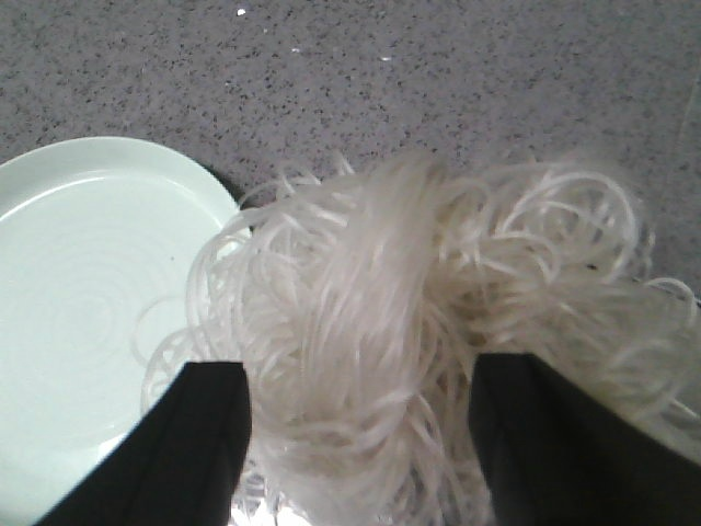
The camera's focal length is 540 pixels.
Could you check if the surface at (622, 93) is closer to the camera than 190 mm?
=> no
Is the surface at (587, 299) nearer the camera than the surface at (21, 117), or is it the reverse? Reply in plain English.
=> Measured from the camera, the closer of the surface at (587, 299) and the surface at (21, 117) is the surface at (587, 299).
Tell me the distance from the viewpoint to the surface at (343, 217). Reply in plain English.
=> In camera coordinates, the surface at (343, 217) has a depth of 161 mm.
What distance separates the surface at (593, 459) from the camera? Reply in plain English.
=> The estimated depth of the surface at (593, 459) from the camera is 71 mm.
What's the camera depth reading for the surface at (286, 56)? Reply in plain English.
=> The camera depth at the surface at (286, 56) is 311 mm.
